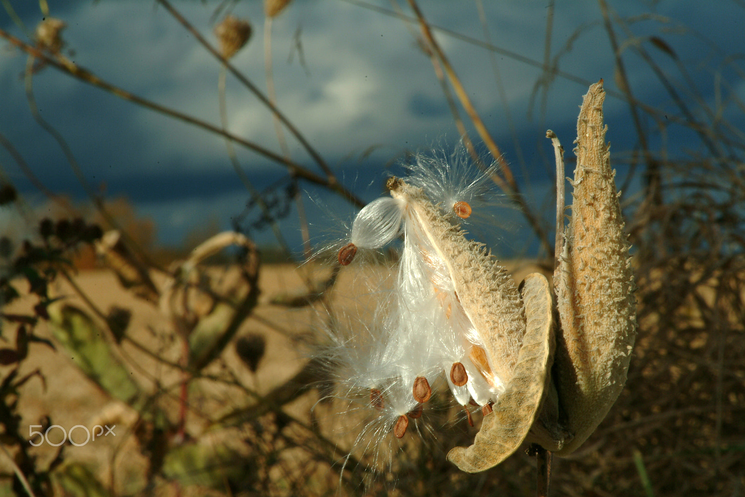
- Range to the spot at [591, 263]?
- 7.5 inches.
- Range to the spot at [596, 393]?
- 7.6 inches.
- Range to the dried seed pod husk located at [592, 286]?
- 7.5 inches.
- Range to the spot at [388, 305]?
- 9.7 inches.
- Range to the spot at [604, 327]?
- 7.5 inches.
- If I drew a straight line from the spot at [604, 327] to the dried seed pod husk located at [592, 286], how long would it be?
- 0.5 inches.
